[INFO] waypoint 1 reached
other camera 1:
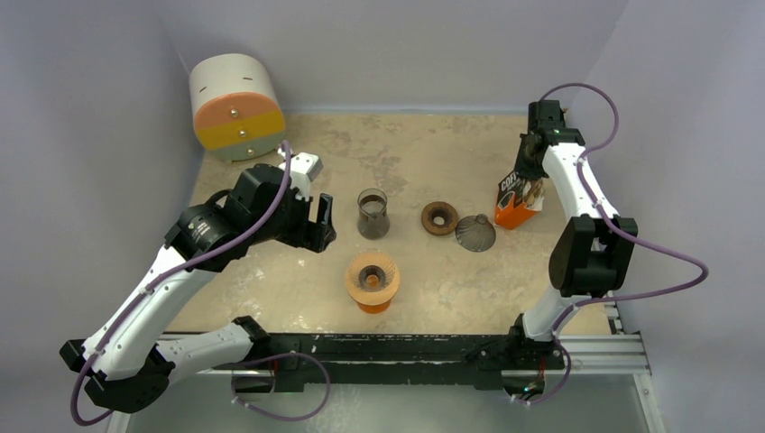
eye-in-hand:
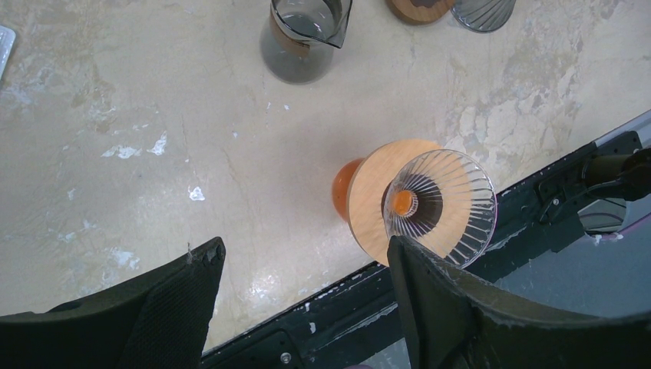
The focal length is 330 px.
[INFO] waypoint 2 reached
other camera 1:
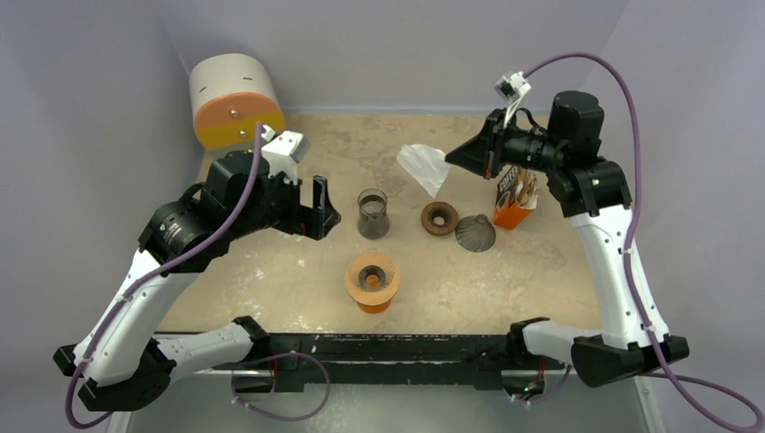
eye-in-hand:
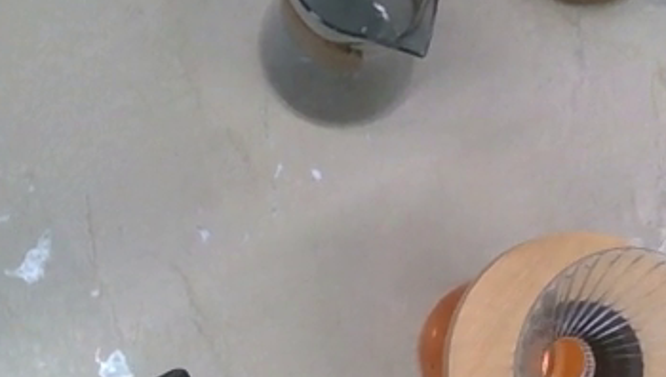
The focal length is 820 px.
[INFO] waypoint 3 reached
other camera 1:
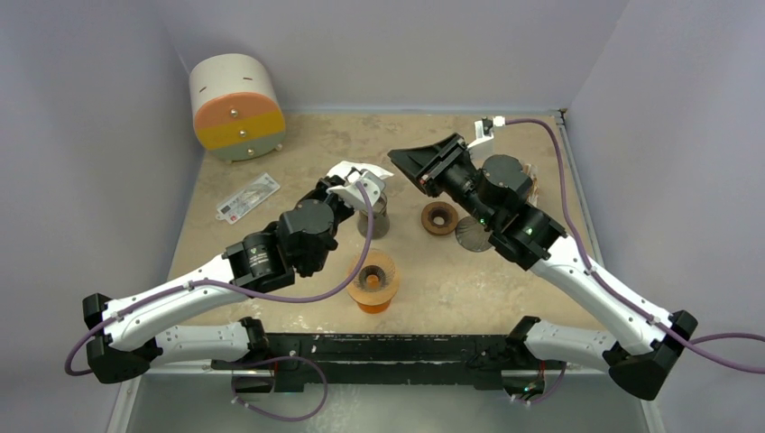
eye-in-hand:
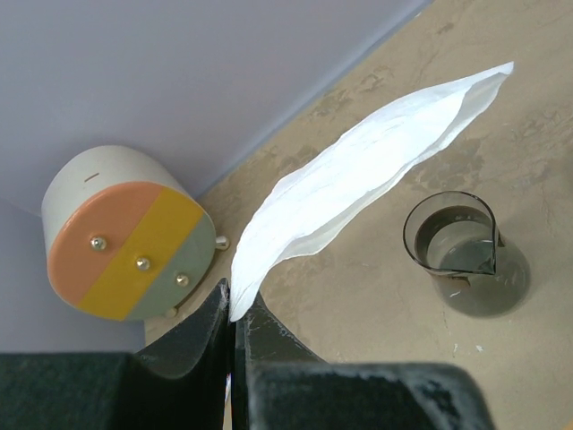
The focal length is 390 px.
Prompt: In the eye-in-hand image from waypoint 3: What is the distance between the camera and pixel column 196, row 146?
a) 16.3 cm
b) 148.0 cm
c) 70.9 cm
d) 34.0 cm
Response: c) 70.9 cm

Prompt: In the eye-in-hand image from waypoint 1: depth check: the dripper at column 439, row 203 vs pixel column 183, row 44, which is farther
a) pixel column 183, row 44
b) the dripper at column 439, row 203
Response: a) pixel column 183, row 44

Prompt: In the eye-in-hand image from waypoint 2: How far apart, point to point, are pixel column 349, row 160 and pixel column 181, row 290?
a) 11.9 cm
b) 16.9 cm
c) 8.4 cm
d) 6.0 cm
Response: a) 11.9 cm

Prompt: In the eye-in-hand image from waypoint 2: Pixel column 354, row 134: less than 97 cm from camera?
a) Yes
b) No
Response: a) Yes

